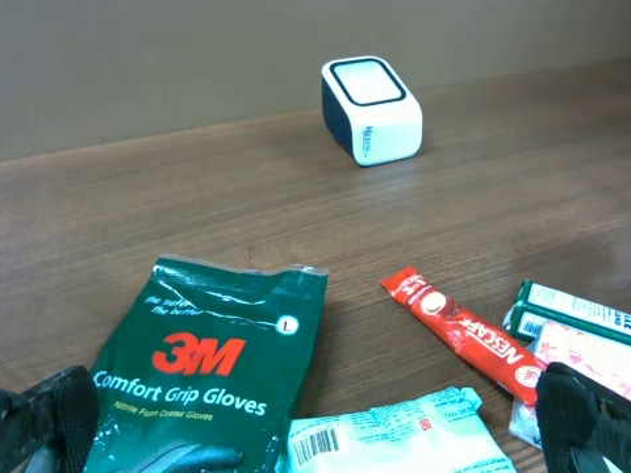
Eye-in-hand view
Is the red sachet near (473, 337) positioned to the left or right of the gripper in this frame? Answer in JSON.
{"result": "right"}
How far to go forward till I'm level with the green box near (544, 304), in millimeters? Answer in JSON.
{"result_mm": 161}
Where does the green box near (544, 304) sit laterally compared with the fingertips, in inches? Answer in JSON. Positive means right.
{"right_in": 5.8}
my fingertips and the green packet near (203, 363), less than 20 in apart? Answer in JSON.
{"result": true}
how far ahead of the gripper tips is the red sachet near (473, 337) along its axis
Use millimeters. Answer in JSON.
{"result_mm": 143}
